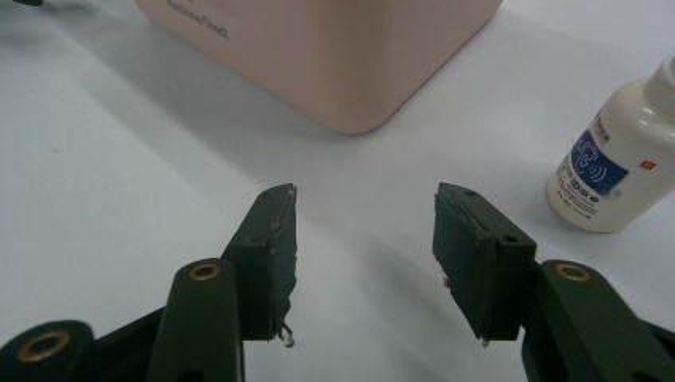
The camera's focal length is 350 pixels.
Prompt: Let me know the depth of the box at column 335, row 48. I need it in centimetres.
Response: approximately 12.5 centimetres

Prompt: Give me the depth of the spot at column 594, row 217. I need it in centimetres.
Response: approximately 12.5 centimetres

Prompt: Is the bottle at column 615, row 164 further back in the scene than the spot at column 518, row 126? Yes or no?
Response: no

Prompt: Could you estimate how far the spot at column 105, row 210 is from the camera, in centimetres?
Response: approximately 16.3 centimetres

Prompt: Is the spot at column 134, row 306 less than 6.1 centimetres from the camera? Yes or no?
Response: no

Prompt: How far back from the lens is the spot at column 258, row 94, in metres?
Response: approximately 0.194 metres

